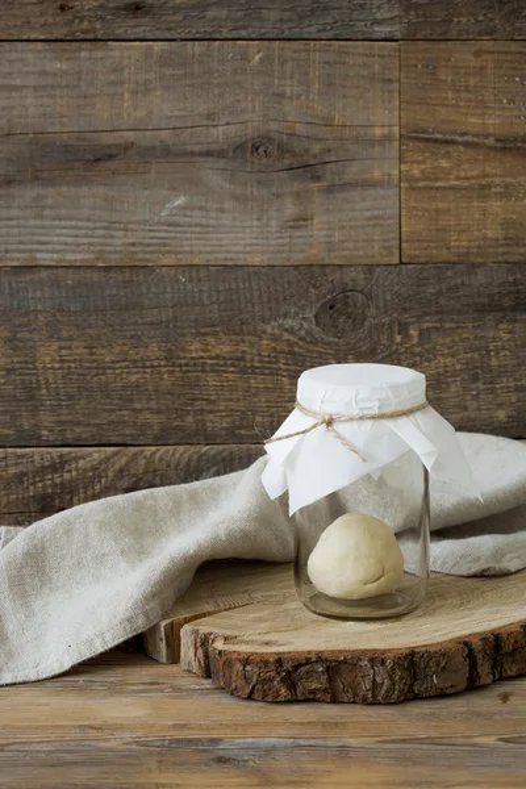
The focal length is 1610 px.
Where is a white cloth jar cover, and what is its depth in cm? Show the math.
Pixel: (364, 435)
Opposite edges: (267, 446), (446, 422)
Span in the image = √((446 - 267)² + (446 - 422)²) = 181 px
Physical span ≈ 11.8 cm
Distance from the camera = focal length × physical span / span in the image = 1610 × 11.8 / 181 = 105.0 cm
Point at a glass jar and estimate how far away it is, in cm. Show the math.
Pixel: (362, 485)
Opposite edges: (359, 617), (364, 364)
Span in the image = √((364 - 359)² + (617 - 364)²) = 253 px
Physical span ≈ 16.9 cm
Distance from the camera = focal length × physical span / span in the image = 1610 × 16.9 / 253 = 107.5 cm
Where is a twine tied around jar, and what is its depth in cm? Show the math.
Pixel: (343, 418)
Opposite edges: (264, 441), (428, 405)
Span in the image = √((428 - 264)² + (441 - 405)²) = 168 px
Physical span ≈ 10.9 cm
Distance from the camera = focal length × physical span / span in the image = 1610 × 10.9 / 168 = 104.5 cm
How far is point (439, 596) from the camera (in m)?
1.113
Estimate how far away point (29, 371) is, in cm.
129.8
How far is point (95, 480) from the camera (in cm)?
131.4
